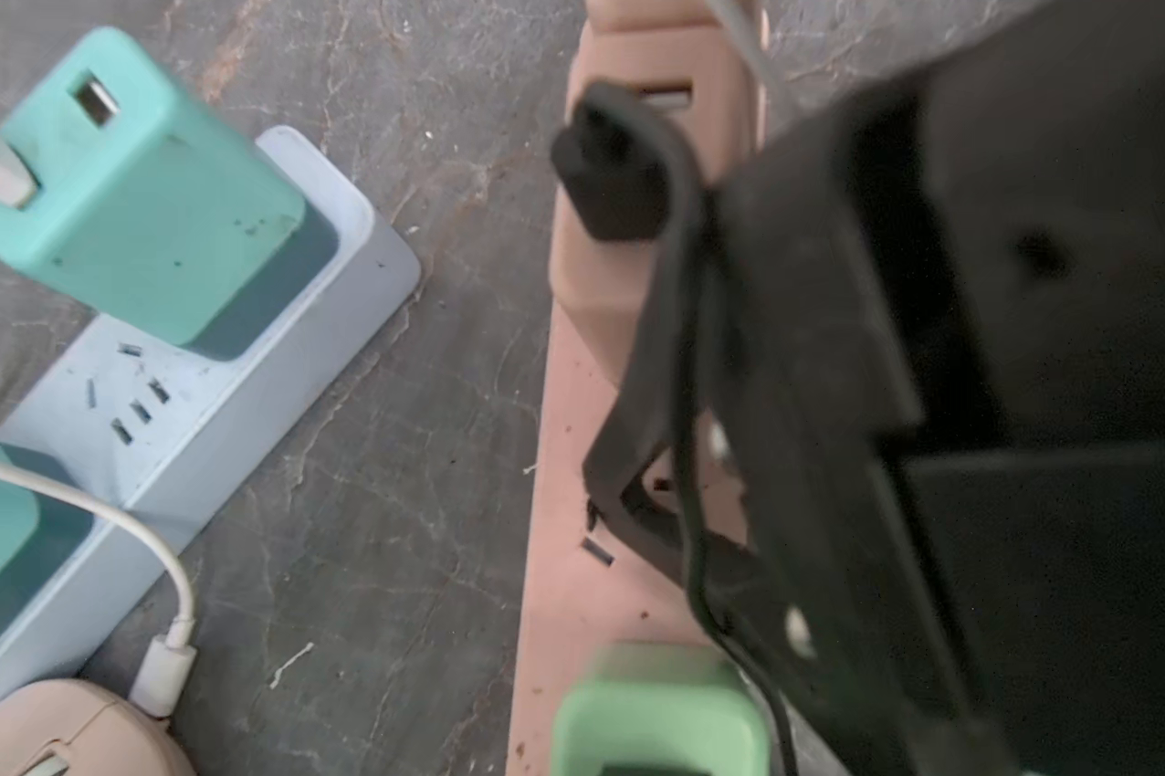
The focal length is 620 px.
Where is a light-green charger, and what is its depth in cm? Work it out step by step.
Pixel: (163, 224)
Endpoints: (74, 297), (225, 123)
Size in pixels = sqrt((225 - 74)^2 + (297 - 123)^2) = 230 px
True size: about 4.0 cm
Depth = focal length * true size / size in pixels = 620 * 4.0 / 230 = 10.8 cm
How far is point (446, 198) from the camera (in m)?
0.18
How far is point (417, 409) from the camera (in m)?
0.17
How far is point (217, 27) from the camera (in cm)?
20.1
